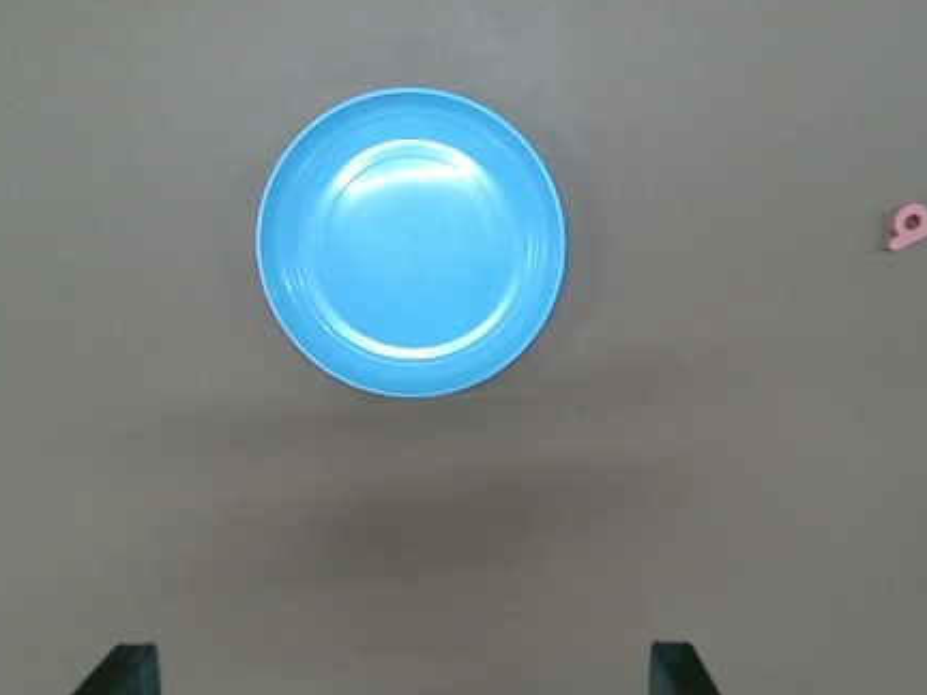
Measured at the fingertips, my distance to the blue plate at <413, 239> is 404 mm.
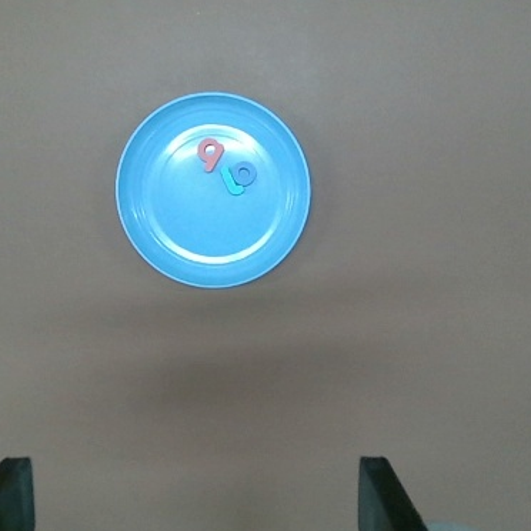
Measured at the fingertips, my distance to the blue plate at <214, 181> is 434 mm.
